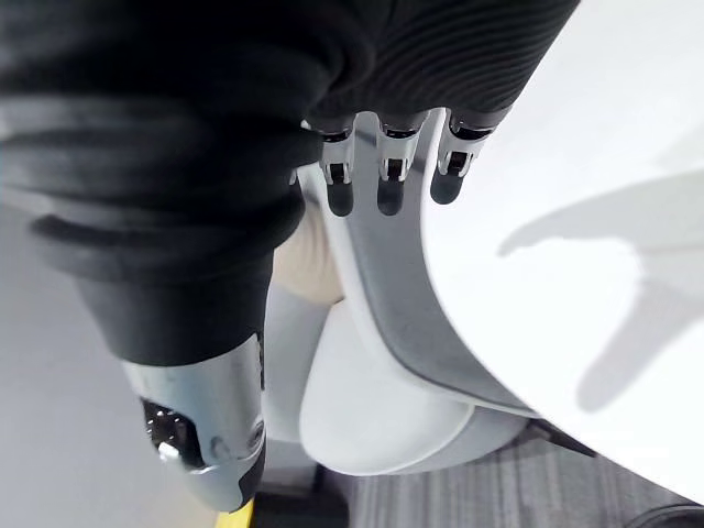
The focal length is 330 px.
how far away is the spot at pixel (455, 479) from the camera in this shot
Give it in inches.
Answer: 37.9 inches.
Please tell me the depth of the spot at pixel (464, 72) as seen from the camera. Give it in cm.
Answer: 7.7 centimetres.
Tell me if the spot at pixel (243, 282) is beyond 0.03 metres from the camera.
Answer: Yes.
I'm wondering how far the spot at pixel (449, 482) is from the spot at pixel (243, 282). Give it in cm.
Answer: 115.6 centimetres.
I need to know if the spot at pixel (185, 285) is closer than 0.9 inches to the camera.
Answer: No.
